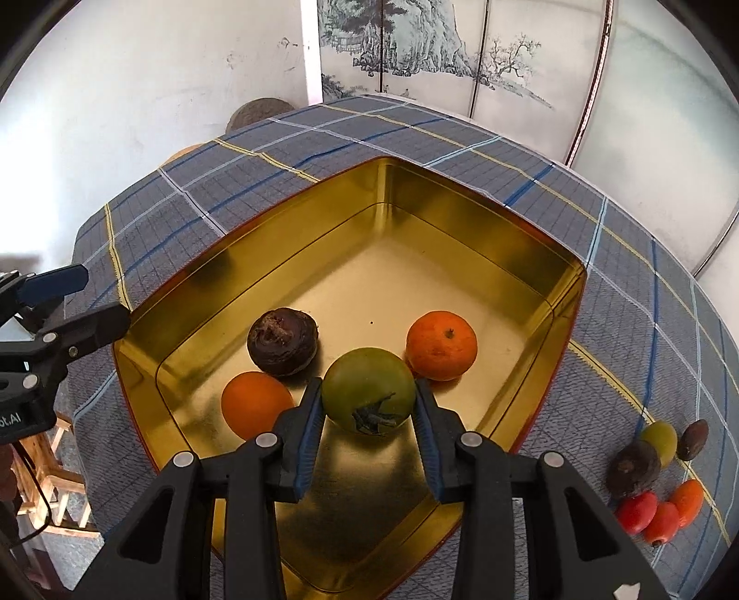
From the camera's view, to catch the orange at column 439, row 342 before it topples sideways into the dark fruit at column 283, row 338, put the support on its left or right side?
left
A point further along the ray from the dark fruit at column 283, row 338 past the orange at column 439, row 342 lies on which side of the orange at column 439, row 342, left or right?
right
